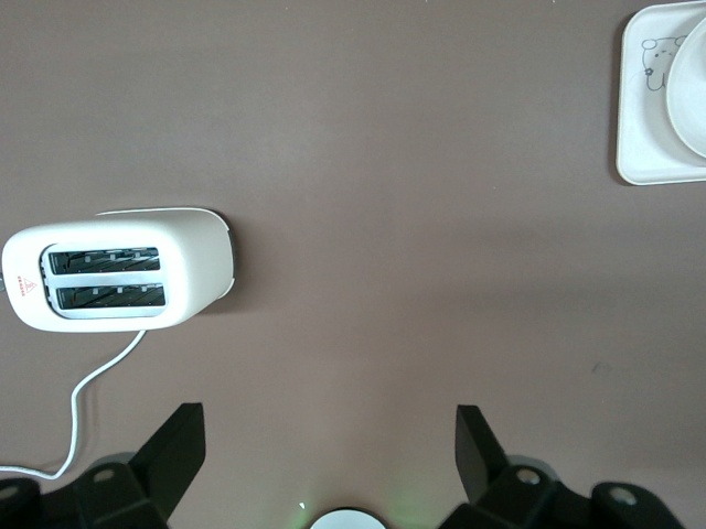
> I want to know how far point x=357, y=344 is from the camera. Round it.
Depth: 0.65 m.
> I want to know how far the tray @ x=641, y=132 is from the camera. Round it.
Depth: 0.56 m.
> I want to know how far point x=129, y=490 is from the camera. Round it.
Depth: 0.10 m.
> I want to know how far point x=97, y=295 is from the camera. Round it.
Depth: 0.54 m.
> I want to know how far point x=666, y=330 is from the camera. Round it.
Depth: 0.62 m.
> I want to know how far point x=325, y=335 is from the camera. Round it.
Depth: 0.65 m.
